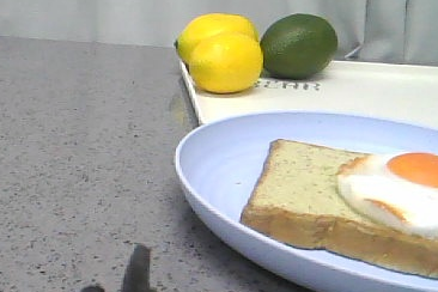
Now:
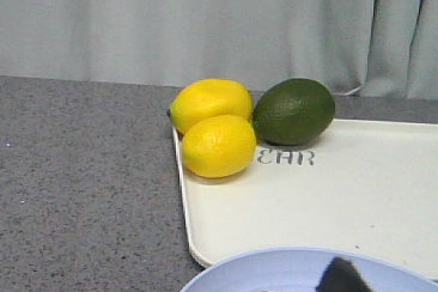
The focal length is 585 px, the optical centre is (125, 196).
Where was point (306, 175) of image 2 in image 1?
[313, 95]
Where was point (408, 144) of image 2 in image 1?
[410, 81]
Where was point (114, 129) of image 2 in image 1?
[122, 69]
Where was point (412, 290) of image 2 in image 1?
[426, 141]
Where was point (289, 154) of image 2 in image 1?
[294, 84]
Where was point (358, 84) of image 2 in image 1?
[357, 44]
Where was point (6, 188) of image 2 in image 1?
[18, 96]
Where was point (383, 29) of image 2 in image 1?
out of view
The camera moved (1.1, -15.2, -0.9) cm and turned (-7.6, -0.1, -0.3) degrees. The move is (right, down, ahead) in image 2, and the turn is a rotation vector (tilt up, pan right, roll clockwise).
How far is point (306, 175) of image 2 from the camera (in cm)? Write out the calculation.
Same point in image 1: (313, 95)
Lens distortion: small
With the camera's turn undone = (313, 95) rotated by (7.6, 0.1, 0.3) degrees = (321, 14)
Shift in y = 14 - 175 = -161 px
Pixels from centre = 14 - 196 = -182 px
Depth = (focal length * move down - pixels from centre * move ahead) / shift = (585 * (-15.2) - (-182) * (-0.9)) / (-161) = (-8892 - 163.8) / (-161) = -9055.8 / (-161) = 56.2 cm
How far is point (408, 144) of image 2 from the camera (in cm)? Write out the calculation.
Same point in image 1: (410, 81)
Lens distortion: small
With the camera's turn undone = (410, 81) rotated by (7.6, 0.1, 0.3) degrees = (422, -1)
Shift in y = -1 - 144 = -145 px
Pixels from centre = -1 - 196 = -197 px
Depth = (focal length * move down - pixels from centre * move ahead) / shift = (585 * (-15.2) - (-197) * (-0.9)) / (-145) = (-8892 - 177.3) / (-145) = -9069.3 / (-145) = 62.5 cm
